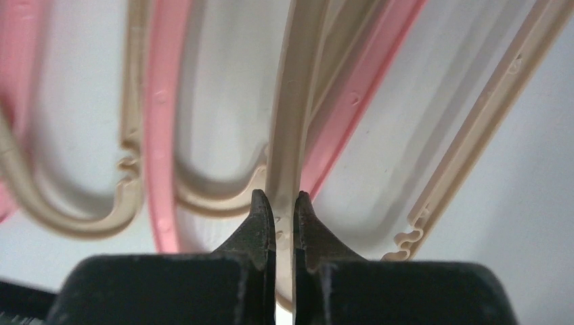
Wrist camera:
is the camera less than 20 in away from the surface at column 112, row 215 Yes
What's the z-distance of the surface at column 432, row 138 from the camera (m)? Approximately 0.166 m
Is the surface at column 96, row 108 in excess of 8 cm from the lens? Yes
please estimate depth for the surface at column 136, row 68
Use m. Approximately 0.164 m
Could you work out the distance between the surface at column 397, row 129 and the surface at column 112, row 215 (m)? Approximately 0.195 m
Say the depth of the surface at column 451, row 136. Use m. Approximately 0.164 m
